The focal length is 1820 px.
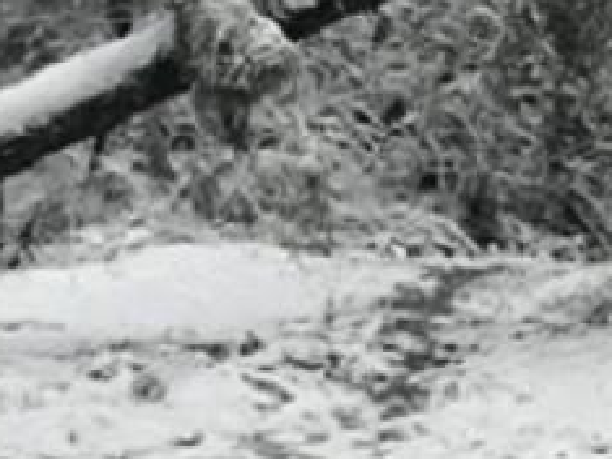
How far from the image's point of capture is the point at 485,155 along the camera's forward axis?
89.1ft

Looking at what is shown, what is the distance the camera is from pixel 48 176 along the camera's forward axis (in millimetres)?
25374

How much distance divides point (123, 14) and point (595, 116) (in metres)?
5.66

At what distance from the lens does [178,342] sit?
46.9 ft

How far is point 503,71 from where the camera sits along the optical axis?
23194mm

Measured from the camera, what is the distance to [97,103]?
13.8 metres

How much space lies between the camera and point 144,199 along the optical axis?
79.3 feet

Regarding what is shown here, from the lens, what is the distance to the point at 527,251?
28.1 m

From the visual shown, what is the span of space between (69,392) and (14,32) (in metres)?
12.6

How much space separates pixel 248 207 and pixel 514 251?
10.2 meters

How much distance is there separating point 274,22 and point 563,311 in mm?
4135

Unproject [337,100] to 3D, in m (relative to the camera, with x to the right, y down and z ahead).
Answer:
(0.44, -1.79, 25.29)

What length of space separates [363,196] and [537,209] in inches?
153

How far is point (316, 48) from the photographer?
81.0 ft

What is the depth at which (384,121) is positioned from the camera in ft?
90.4

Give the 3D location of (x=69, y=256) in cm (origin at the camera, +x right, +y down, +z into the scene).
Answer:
(-248, 28, 1933)

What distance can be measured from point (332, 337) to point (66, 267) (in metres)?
3.48

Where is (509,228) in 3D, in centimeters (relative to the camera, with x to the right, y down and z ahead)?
(316, -2, 2821)
